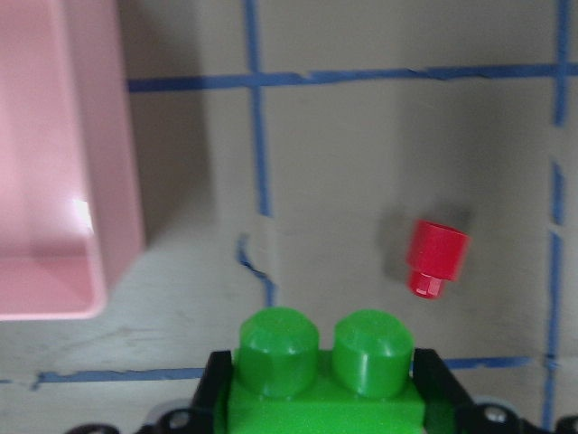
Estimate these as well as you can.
(1) Report the depth value at the spot at pixel column 377, row 156.
1: 354 cm
2: 73 cm
3: 33 cm
4: 161 cm
Solution: 3
(2) I'd like to know which is nearer the camera: the spot at pixel column 375, row 348 or the spot at pixel column 41, row 99.
1: the spot at pixel column 41, row 99
2: the spot at pixel column 375, row 348
Solution: 2
(3) What's the camera's distance to the spot at pixel column 111, row 250?
1: 27 cm
2: 18 cm
Solution: 1
(4) Range to the spot at pixel column 529, row 249?
1: 35 cm
2: 18 cm
Solution: 1
(5) Has the spot at pixel column 217, row 219 got more than 50 cm of space between it and the camera?
1: No
2: Yes
Solution: 1
(6) How much is the distance from the spot at pixel column 217, row 219 to the spot at pixel column 529, row 249?
1: 13 cm
2: 50 cm
3: 98 cm
4: 26 cm
Solution: 4
(7) depth from camera for the spot at pixel column 237, row 232
1: 5 cm
2: 18 cm
3: 10 cm
4: 34 cm
Solution: 4
